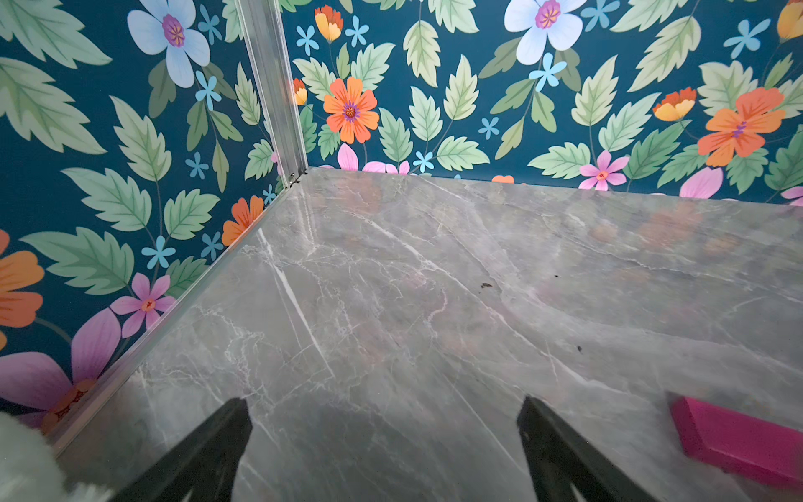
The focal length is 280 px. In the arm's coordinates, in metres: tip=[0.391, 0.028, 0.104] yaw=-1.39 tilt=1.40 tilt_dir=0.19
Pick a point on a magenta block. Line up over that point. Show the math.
Magenta block: pixel (720, 440)
Going straight down, the gripper lands at: (393, 499)
Error right in the image ~ 0.181 m
Error up in the image ~ 0.020 m
Image right, in the arm's axes = (cos(yaw), sin(yaw)) = (cos(-1.39), sin(-1.39)) = (0.180, -0.984)
Image up, in the arm's axes = (-sin(yaw), cos(yaw)) = (0.984, 0.180)
Move = error right * image right + error up * image up = 0.181 * (0.180, -0.984) + 0.020 * (0.984, 0.180) = (0.052, -0.175) m
New position = tip + move = (0.391, 0.028) + (0.052, -0.175) = (0.443, -0.147) m
Distance to move = sqrt(0.052**2 + (-0.175)**2) = 0.183 m
Lined up to begin with (within 0.02 m)? 0.183 >= 0.02, so no
